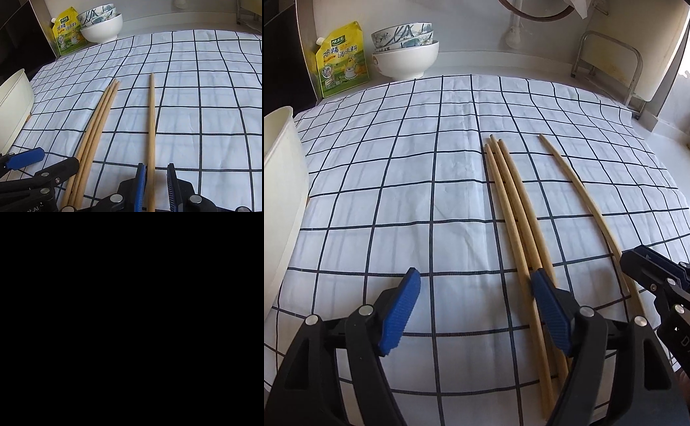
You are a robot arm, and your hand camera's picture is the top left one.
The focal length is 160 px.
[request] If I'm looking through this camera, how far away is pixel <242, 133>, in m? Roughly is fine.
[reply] 0.12 metres
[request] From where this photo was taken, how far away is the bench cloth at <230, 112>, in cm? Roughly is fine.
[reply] 15 centimetres
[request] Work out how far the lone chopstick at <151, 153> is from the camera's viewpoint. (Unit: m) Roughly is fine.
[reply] 0.14 metres
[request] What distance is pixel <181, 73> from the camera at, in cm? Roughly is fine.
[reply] 22 centimetres
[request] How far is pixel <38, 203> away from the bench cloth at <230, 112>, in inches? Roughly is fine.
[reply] 8 inches
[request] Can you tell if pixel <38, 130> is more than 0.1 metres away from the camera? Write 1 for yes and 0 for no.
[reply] 1
